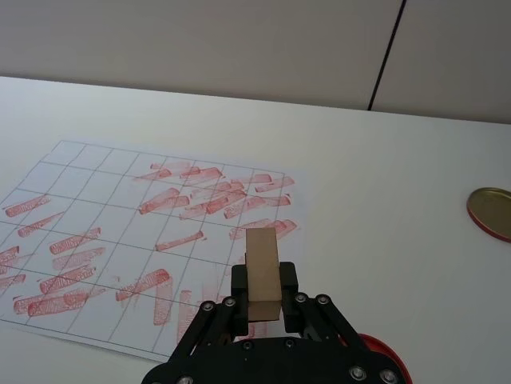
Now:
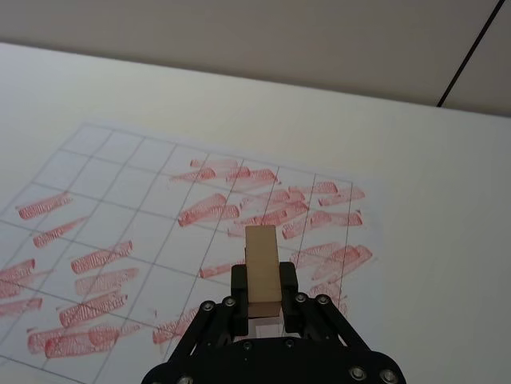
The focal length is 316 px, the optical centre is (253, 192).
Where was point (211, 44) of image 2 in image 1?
[168, 71]
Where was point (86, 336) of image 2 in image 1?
[62, 299]
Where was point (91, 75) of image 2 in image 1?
[68, 102]
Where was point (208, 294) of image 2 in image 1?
[162, 262]
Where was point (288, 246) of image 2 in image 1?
[228, 224]
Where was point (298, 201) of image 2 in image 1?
[238, 189]
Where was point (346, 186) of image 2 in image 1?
[279, 176]
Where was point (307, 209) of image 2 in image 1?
[245, 195]
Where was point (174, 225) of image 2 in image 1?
[135, 213]
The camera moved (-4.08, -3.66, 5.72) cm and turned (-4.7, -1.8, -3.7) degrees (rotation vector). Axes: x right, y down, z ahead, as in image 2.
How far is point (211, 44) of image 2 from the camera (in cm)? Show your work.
Same point in image 1: (168, 71)
Lens distortion: small
With the camera's turn undone = (168, 71) rotated by (4.7, 1.8, 3.7) degrees = (185, 36)
Disparity in x = 185 - 211 = -26 px
Pixels from centre = 185 - 253 = -68 px
Depth = (focal length * move right - pixels from centre * move ahead) / disparity = (316 * (-4.08) - (-68) * 5.72) / (-26) = (-1289.28 - (-388.96)) / (-26) = -900.32 / (-26) = 34.6 cm
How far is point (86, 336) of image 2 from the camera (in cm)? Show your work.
Same point in image 1: (62, 299)
Lens distortion: small
With the camera's turn undone = (62, 299) rotated by (4.7, 1.8, 3.7) degrees = (74, 258)
Disparity in y = 258 - 336 = -78 px
Pixels from centre = 258 - 192 = 66 px
Depth = (focal length * move down - pixels from centre * move ahead) / disparity = (316 * (-3.66) - 66 * 5.72) / (-78) = (-1156.56 - 377.52) / (-78) = -1534.08 / (-78) = 19.7 cm
